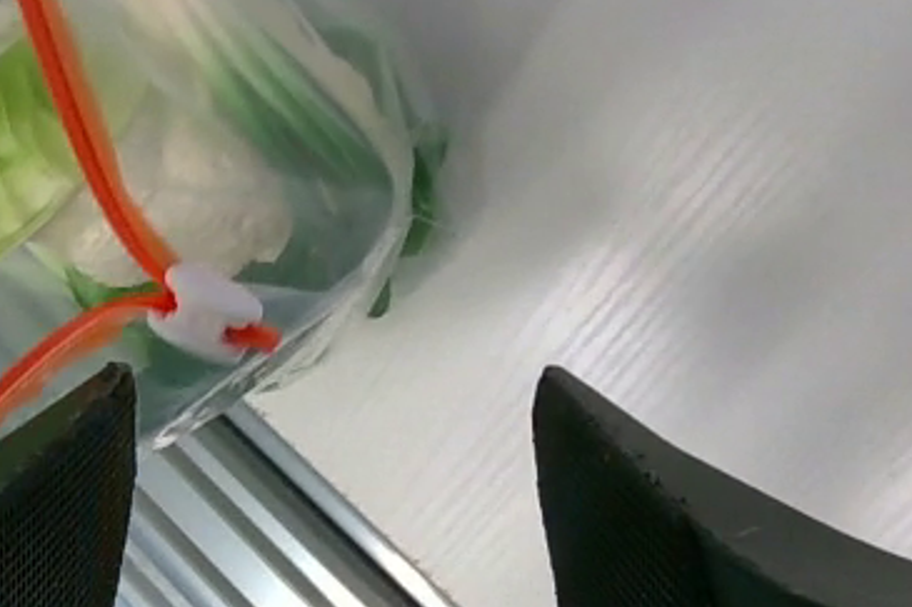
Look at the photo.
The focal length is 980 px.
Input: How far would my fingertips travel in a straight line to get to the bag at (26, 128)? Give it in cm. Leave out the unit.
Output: 11.7
